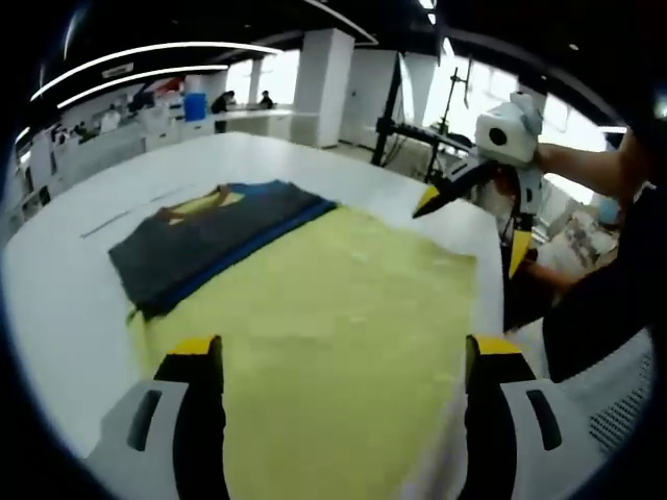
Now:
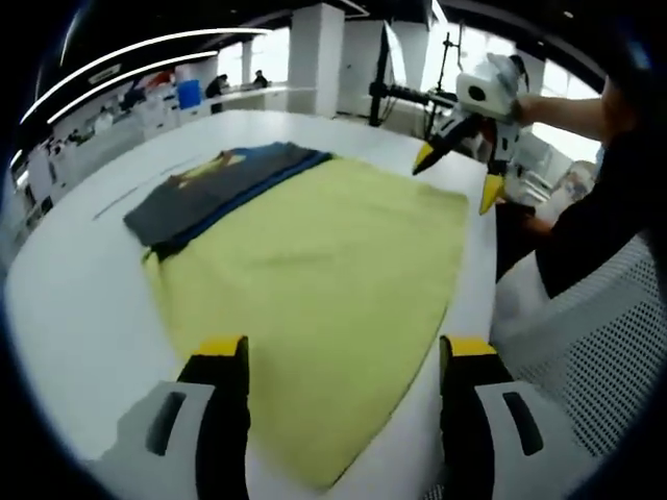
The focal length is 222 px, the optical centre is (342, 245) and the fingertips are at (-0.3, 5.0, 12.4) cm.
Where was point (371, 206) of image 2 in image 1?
[379, 274]
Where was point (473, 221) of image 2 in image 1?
[486, 289]
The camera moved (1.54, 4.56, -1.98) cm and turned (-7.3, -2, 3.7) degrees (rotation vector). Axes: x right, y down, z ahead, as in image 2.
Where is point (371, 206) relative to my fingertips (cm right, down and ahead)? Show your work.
In image 1: (379, 274)
Lens distortion: small
Without the rotation = (379, 274) rotated by (7.3, 2, -3.7) degrees = (388, 243)
Disparity in y = 243 - 206 = 37 px
Pixels from centre = 243 - 245 = -2 px
Depth = (focal length * move down - pixels from centre * move ahead) / disparity = (222 * 4.56 - (-2) * (-1.98)) / 37 = (1012.32 - 3.96) / 37 = 1008.36 / 37 = 27.3 cm
Right of the camera = (x - centre x) * depth / focal length = (371 - 342) * 27.3 / 222 = 3.6 cm
Down from the camera = (y - centre y) * depth / focal length = (206 - 245) * 27.3 / 222 = -4.8 cm
Offset = (right, down, depth) - fingertips = (3.6, -4.8, 27.3) - (-0.3, 5.0, 12.4) = (3.9, -9.8, 14.9) cm
Between the fingers? no
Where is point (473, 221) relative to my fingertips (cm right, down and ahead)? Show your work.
In image 1: (486, 289)
Lens distortion: too large to triangulate
Estimated depth ≈ 26.6 cm
Right of the camera ≈ 18.0 cm
Down from the camera ≈ -3.4 cm
Offset = (right, down, depth) - fingertips = (18.0, -3.4, 26.6) - (-0.3, 5.0, 12.4) = (18.3, -8.4, 14.2) cm
Between the fingers? no
